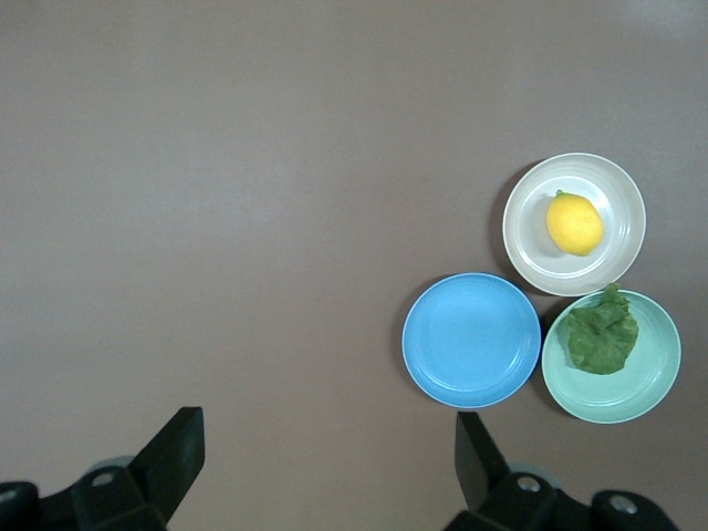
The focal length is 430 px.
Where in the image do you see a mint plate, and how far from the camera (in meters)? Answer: x=653, y=387, 0.626 meters
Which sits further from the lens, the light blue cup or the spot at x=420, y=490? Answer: not in view
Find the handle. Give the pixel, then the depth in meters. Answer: not in view
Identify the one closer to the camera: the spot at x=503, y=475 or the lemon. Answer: the spot at x=503, y=475
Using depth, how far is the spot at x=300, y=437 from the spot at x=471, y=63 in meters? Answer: 0.602 meters
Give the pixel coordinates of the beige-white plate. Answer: x=531, y=254
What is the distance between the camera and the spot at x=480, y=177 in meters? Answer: 0.610 meters
